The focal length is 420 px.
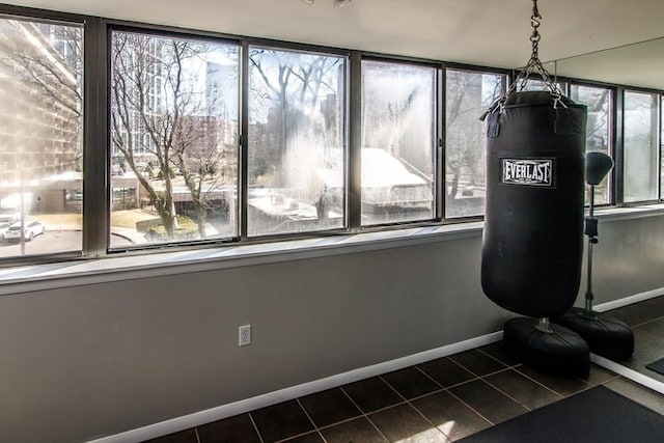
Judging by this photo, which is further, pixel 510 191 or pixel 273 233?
pixel 273 233

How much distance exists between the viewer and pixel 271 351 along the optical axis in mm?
2492

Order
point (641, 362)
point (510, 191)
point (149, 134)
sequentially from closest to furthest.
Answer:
point (510, 191)
point (149, 134)
point (641, 362)

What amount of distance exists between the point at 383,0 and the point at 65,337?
2221 millimetres

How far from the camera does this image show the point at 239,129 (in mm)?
2570

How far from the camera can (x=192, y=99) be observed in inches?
95.9

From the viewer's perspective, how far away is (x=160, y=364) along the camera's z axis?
2.21 metres

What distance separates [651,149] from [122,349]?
404 cm

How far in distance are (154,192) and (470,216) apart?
2472mm

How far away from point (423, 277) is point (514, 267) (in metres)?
1.05

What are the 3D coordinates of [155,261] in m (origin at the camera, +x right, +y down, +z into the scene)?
(-0.92, 0.21, 2.19)

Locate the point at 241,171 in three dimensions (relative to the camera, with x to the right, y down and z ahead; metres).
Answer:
(-0.56, -0.31, 2.59)

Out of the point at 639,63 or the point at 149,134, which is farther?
the point at 639,63

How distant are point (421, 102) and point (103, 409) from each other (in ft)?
9.41

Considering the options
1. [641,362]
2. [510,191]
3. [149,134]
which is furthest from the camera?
[641,362]

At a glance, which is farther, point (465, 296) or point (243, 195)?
point (465, 296)

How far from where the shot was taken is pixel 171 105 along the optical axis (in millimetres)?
2385

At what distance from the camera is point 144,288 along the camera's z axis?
2.16 meters

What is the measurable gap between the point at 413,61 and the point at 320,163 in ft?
3.60

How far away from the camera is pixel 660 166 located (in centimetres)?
337

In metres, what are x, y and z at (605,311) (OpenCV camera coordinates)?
(2.38, 0.79, 3.65)

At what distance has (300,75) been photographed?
2762mm

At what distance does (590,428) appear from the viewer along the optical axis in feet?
7.39
